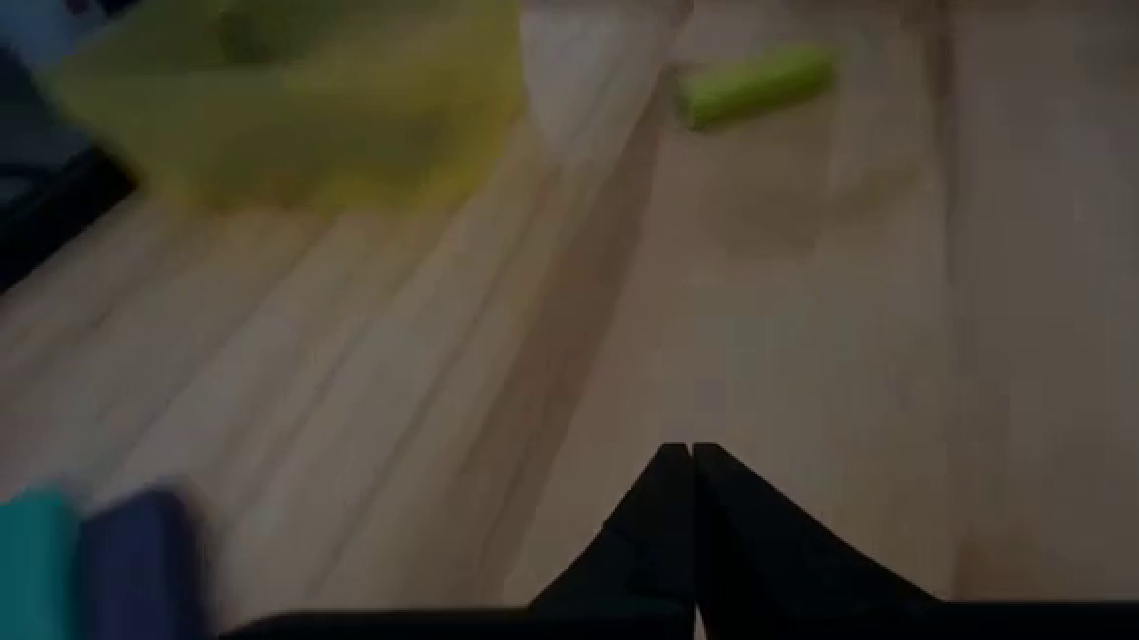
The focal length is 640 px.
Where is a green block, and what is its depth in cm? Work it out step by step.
Position in the image: (730, 91)
Endpoints: (679, 106), (831, 63)
Size in pixels = sqrt((831 - 679)**2 + (106 - 63)**2) = 158 px
Actual size ~ 7.7 cm
Distance = focal length * actual size / size in pixels = 640 * 7.7 / 158 = 31.2 cm
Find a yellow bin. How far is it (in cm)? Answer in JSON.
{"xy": [311, 101], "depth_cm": 24.5}
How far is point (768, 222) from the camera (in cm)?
25.0
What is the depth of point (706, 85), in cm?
29.5
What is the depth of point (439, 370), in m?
0.22
